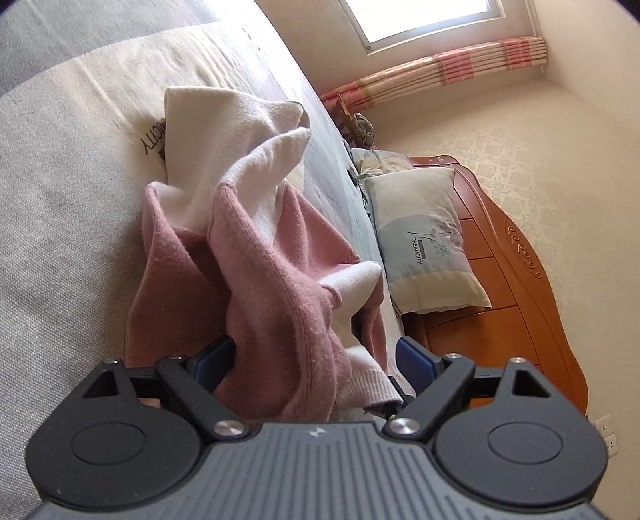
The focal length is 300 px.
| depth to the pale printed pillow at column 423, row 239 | 990mm. |
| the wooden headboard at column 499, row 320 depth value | 942mm. |
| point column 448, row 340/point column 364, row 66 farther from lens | Point column 364, row 66. |
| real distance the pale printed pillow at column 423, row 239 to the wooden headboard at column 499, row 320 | 423mm. |
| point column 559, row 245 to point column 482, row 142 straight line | 1004mm. |
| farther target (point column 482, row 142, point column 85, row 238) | Point column 482, row 142. |
